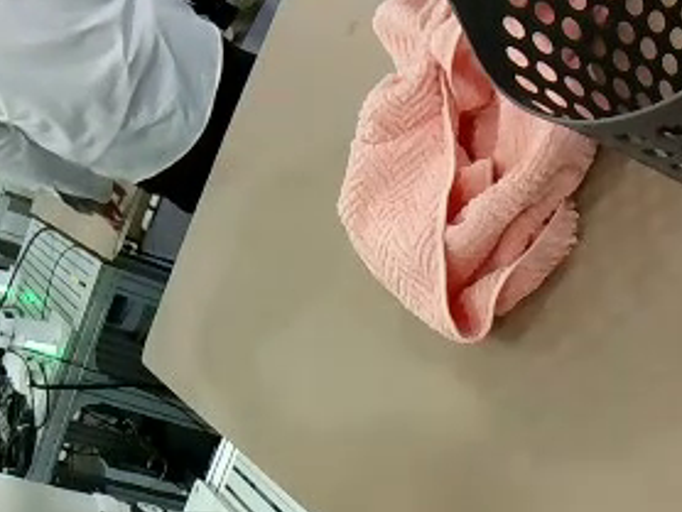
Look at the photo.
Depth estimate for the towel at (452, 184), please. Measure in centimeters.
67.4
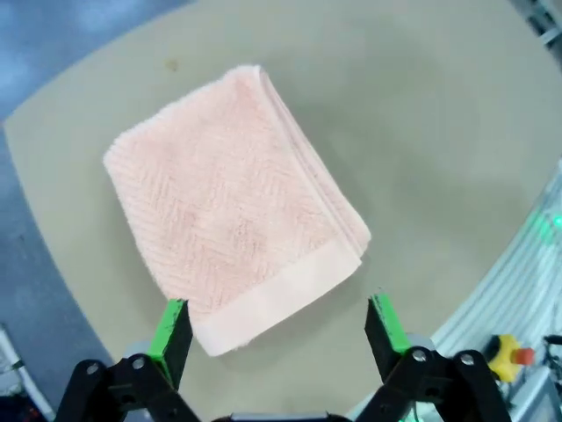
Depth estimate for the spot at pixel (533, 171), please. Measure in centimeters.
47.1
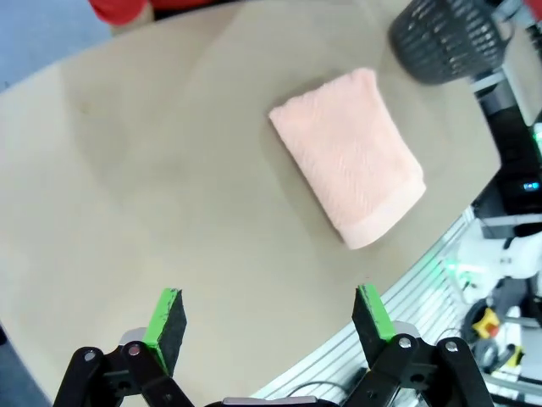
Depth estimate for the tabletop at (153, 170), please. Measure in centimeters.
40.6
